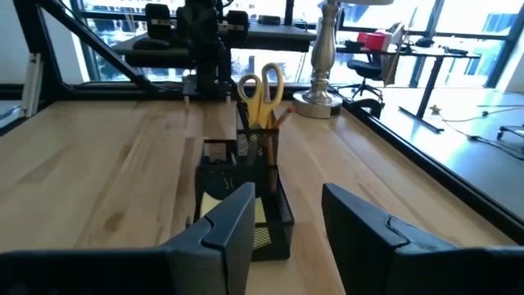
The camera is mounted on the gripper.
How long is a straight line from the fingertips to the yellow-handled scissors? 11.2 inches
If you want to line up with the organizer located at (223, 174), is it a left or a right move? Left
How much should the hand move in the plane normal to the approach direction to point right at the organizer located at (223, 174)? Left by 2.6 inches / down by 3.7 inches
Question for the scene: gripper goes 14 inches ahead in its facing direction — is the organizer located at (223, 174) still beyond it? No
